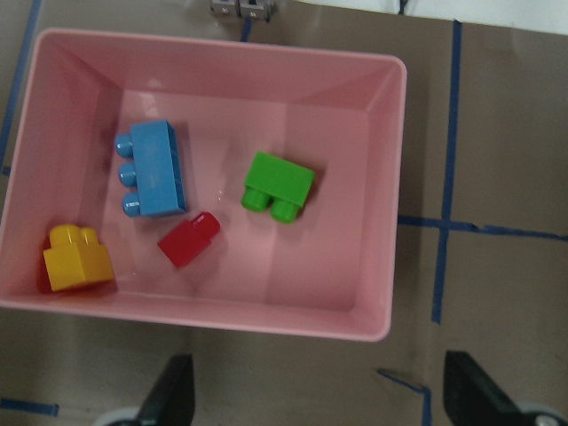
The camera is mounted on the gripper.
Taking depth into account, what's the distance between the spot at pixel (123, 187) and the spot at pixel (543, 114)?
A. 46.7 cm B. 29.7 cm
A.
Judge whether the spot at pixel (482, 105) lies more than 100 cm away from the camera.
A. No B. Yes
A.
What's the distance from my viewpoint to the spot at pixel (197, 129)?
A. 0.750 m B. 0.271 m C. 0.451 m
C.
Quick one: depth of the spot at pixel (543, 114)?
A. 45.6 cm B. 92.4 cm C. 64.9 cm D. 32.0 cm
A.
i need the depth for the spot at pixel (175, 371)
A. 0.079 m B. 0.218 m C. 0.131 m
C.
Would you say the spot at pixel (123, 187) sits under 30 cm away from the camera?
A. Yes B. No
B.
